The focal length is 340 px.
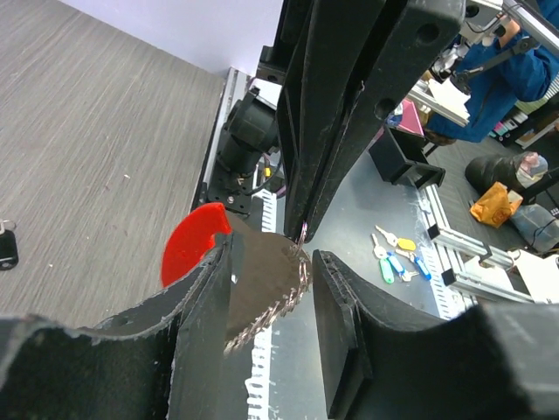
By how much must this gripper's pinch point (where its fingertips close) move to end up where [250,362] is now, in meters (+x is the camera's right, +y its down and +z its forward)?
(-0.032, 0.160, 0.256)

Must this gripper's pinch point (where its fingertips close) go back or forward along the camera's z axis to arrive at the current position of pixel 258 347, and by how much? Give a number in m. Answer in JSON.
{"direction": "forward", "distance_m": 0.272}

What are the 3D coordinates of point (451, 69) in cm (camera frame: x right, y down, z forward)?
(64.4, -53.5, 128.0)

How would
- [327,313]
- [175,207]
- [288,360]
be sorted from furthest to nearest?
[175,207]
[288,360]
[327,313]

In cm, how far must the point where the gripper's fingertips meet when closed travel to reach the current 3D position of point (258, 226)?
39.0

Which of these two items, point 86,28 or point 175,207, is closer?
point 175,207

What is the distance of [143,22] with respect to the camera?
67.7 cm

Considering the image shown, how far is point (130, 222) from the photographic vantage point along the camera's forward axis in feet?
1.443

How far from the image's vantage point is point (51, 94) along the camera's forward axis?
498 mm

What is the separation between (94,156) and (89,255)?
15.5 centimetres

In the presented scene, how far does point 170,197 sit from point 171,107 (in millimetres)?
204

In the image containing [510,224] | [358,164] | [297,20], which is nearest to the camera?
[297,20]

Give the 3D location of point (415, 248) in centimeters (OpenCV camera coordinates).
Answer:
(27.5, 7.4, 69.5)

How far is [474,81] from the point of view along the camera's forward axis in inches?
50.92

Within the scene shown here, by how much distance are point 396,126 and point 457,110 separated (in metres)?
0.606

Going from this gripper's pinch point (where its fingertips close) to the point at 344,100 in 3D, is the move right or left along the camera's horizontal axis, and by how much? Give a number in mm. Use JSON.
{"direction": "right", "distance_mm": 30}

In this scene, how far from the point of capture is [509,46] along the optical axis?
1.141m

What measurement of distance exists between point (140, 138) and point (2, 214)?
214 millimetres

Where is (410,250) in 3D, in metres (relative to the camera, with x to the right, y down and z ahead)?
(0.259, 0.077, 0.682)

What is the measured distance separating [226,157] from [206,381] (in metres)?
0.480

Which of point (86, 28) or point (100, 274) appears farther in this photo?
point (86, 28)

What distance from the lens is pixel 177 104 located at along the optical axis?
62.0 centimetres

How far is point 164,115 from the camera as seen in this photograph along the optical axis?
0.586 meters

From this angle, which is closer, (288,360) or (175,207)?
(288,360)

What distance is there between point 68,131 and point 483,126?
142.8 centimetres

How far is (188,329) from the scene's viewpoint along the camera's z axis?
70 mm

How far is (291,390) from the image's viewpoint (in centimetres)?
40.8
